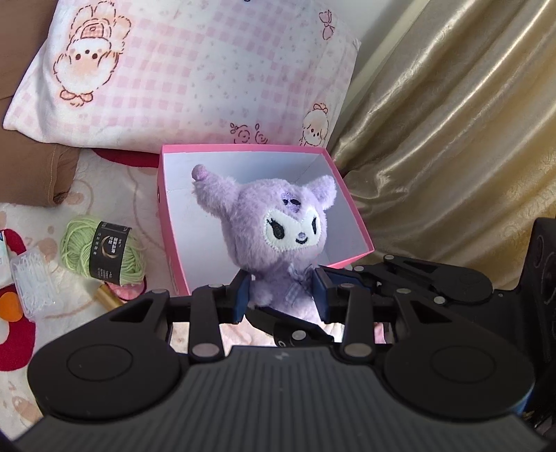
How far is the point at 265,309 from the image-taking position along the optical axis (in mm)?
130

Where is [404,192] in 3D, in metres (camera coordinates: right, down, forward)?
(0.360, -0.063, 0.691)

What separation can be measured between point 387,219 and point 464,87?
446mm

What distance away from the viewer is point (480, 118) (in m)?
0.47

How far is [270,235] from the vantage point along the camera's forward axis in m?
0.14

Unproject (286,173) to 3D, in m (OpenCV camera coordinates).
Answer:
(0.011, -0.076, 0.484)

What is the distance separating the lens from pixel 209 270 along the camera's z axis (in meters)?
0.36

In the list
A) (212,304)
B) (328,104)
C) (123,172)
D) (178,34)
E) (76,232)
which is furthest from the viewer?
(328,104)

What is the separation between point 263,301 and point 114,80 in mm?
330

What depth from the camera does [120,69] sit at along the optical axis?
0.26 m

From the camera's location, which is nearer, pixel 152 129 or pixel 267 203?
pixel 267 203

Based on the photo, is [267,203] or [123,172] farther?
[123,172]

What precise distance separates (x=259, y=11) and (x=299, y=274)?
42.7 centimetres

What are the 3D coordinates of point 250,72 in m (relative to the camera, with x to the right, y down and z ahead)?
(-0.052, -0.244, 0.399)

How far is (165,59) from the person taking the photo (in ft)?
0.99

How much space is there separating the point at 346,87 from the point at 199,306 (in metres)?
0.61

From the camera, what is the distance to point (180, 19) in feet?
0.91

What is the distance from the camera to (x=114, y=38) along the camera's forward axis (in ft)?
0.73

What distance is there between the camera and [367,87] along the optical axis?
641mm

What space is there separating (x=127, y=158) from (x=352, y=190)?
617 mm

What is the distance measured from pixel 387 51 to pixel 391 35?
0.213 feet

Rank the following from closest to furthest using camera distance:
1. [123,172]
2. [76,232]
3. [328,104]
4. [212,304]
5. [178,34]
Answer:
[212,304] < [76,232] < [178,34] < [123,172] < [328,104]

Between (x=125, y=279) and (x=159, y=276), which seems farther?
(x=159, y=276)
